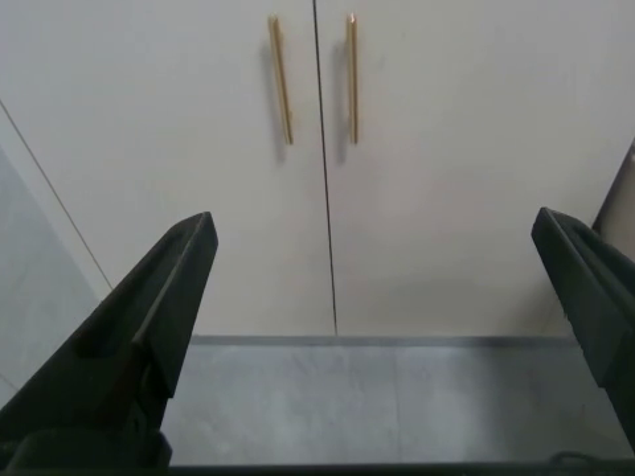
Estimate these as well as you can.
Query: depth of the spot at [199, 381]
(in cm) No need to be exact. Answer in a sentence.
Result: It's roughly 97 centimeters from the lens.
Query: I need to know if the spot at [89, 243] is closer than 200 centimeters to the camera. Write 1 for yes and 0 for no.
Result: 1
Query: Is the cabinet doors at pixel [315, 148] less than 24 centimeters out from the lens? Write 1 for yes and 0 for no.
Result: 0
